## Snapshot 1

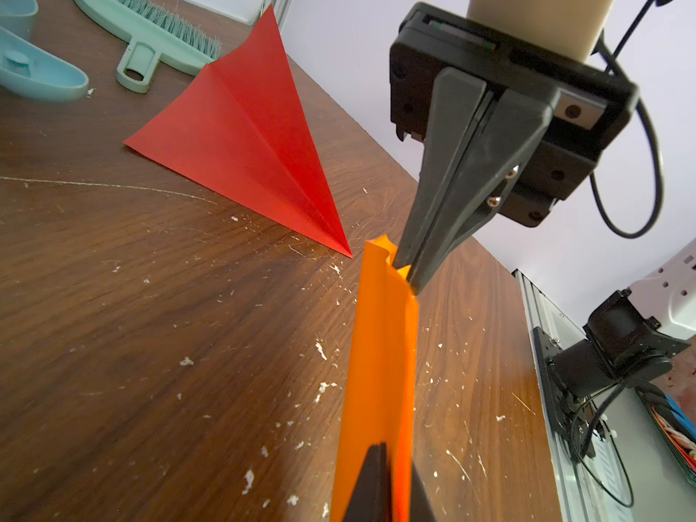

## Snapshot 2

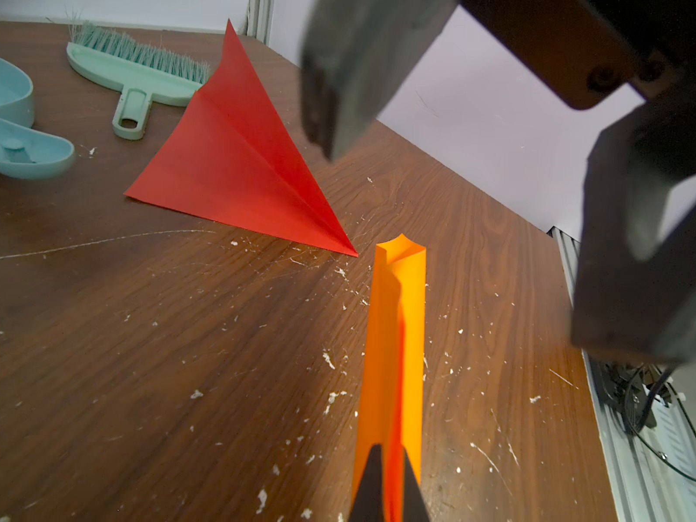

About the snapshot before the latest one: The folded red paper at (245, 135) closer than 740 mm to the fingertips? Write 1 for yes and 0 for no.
1
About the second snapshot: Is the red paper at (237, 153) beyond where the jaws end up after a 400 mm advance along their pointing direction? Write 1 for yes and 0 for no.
0
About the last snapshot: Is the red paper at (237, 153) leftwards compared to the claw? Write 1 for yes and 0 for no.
1
